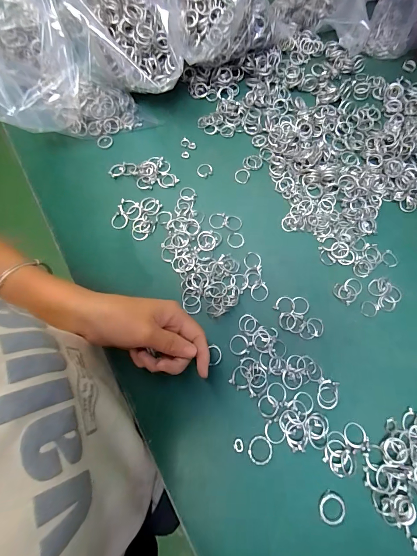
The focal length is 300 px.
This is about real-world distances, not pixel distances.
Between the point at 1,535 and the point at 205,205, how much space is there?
0.334 m

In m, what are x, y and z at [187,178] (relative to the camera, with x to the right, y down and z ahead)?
(-0.027, -0.148, 0.419)

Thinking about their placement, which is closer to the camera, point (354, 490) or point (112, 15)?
point (354, 490)

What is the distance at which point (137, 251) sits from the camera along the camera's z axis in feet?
1.322

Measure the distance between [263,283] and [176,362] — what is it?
13.4cm

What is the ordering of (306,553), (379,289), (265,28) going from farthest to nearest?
(265,28) > (379,289) > (306,553)

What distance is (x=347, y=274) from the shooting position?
1.154 ft

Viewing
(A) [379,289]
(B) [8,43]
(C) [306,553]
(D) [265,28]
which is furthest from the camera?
(B) [8,43]

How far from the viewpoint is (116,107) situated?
45.7 centimetres

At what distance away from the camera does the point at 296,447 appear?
31.5 cm

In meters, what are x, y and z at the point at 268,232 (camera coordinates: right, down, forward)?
(0.082, -0.066, 0.383)

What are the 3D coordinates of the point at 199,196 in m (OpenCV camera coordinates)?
(-0.009, -0.119, 0.411)

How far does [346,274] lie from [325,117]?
0.243m

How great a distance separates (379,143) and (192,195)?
278 mm

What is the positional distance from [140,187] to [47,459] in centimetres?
32.1

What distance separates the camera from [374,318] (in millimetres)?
335

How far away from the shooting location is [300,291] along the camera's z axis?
35.7 centimetres

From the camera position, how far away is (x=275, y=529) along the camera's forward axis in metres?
0.305

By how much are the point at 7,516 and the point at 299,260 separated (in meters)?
0.317

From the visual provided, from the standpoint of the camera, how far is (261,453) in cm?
32.1

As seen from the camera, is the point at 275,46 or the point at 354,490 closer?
the point at 354,490

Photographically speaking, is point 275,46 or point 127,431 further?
point 275,46

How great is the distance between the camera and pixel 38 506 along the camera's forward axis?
191mm
